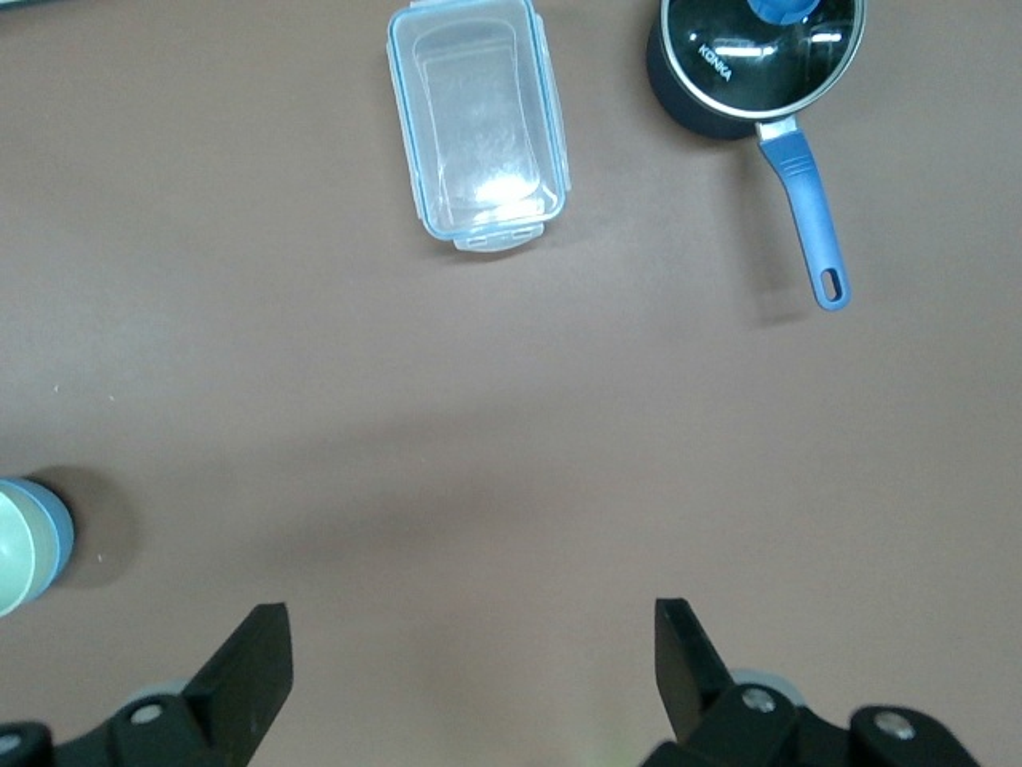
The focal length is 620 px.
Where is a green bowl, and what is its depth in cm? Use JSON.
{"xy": [13, 556], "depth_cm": 58.2}
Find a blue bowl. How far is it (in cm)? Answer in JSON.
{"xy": [59, 532], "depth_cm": 61.9}
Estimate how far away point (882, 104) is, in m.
0.596
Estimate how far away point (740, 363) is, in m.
0.631
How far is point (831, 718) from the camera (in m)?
0.670
